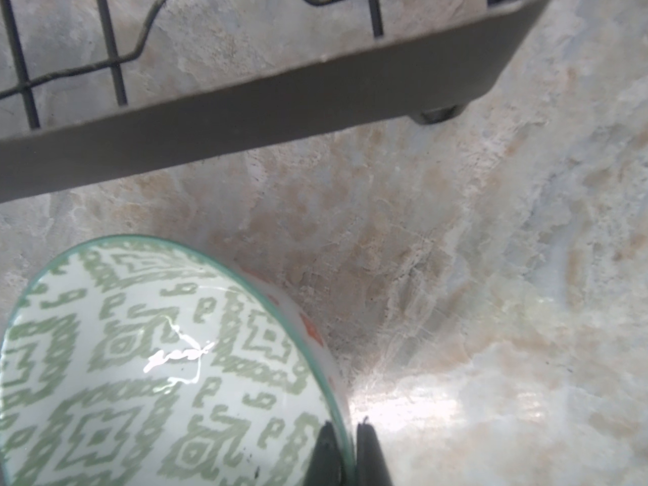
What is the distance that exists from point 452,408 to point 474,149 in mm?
94

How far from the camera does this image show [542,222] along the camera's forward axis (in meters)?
0.116

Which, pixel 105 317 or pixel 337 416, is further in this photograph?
pixel 105 317

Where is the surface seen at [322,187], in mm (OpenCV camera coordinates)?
(0, -20, 134)

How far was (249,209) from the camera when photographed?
14.2 cm

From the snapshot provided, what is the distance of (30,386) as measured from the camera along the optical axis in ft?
0.389

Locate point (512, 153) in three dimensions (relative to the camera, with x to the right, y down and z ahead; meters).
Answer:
(0.066, -0.029, 0.116)

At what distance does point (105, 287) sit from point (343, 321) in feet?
0.278

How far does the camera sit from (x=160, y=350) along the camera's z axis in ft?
0.454

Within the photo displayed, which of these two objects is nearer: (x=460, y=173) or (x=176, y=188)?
(x=460, y=173)

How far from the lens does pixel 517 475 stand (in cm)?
12.7

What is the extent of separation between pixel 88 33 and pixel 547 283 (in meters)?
0.201

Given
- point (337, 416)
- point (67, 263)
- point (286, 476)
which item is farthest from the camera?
point (286, 476)

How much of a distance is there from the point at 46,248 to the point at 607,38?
0.789ft

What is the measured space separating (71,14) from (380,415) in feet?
0.652

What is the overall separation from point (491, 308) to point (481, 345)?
14 mm

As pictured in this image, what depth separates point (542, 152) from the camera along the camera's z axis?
114 mm

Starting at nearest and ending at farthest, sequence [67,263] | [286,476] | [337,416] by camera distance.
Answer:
[337,416] < [67,263] < [286,476]

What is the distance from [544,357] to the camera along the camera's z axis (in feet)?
0.395

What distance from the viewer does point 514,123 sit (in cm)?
11.5

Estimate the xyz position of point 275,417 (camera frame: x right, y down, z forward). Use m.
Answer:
(-0.019, 0.065, 0.136)

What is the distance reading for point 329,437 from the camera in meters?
0.080

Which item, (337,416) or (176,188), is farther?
(176,188)
